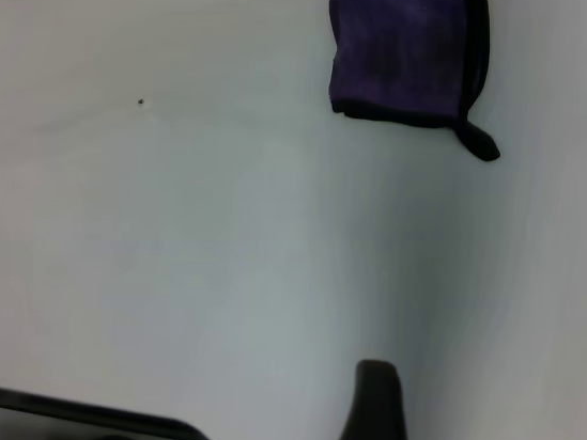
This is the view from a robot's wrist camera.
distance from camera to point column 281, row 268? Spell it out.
fifty centimetres
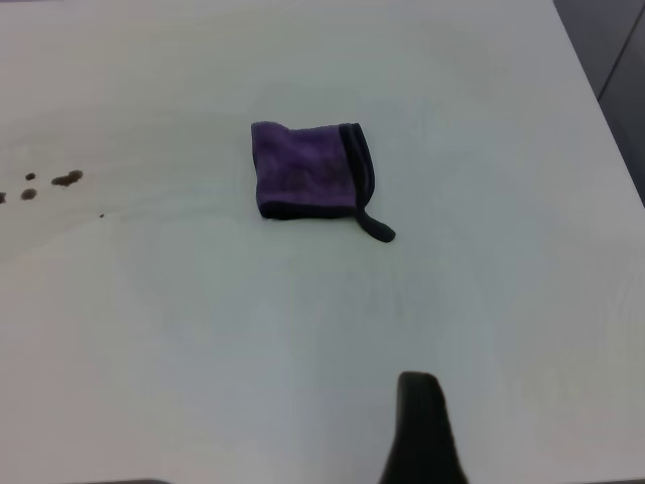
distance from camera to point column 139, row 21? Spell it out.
seventy-four centimetres
